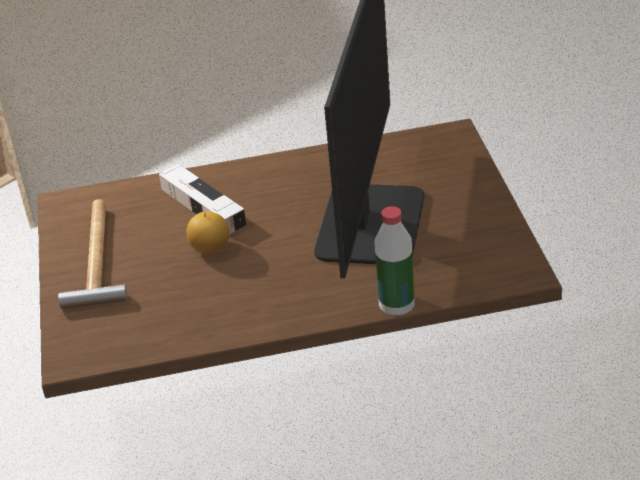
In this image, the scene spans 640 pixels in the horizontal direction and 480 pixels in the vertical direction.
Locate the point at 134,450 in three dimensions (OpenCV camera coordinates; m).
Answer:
(-0.398, 0.452, 2.728)

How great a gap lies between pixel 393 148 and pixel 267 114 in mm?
1380

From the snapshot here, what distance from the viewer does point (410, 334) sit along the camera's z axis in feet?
9.665

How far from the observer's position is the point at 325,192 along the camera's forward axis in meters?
2.327

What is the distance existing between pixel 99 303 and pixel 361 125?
52.6cm

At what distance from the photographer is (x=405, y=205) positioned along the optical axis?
7.408 feet

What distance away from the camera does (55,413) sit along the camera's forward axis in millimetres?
2838

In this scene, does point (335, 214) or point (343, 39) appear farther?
point (343, 39)

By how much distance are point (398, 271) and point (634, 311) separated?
3.731 ft

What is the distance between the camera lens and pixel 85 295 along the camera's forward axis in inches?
83.09

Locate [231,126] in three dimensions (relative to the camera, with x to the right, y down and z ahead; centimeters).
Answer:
(-25.9, -33.2, 372.0)

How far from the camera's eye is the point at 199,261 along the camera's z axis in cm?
219.6

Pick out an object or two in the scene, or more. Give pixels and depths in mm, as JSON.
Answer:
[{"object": "box", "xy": [201, 196], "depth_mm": 2284}, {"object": "monitor", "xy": [358, 147], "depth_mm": 2047}]

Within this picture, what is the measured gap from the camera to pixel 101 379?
199.7 cm

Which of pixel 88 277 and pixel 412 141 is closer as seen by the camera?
pixel 88 277

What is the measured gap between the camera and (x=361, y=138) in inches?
81.54

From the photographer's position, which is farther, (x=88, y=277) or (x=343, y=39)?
(x=343, y=39)

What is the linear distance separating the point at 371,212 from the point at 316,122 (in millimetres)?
1481
